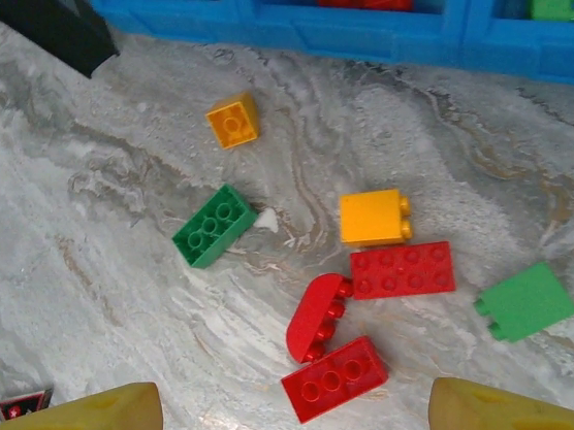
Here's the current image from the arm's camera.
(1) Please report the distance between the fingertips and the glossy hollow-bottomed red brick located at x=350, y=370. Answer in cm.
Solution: about 17.5 cm
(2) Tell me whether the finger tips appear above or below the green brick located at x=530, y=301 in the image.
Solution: below
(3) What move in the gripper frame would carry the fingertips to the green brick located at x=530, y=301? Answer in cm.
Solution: right: 13.0 cm, then down: 4.8 cm, then forward: 11.6 cm
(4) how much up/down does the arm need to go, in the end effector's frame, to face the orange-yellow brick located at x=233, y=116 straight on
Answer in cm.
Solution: up: 3.1 cm
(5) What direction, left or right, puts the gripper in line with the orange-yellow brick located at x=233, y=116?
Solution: left
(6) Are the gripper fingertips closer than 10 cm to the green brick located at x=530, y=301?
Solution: no
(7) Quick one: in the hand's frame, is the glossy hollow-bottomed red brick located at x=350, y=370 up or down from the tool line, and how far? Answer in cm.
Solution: down: 11.0 cm
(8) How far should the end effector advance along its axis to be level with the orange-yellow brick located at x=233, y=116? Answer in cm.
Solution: about 26.2 cm
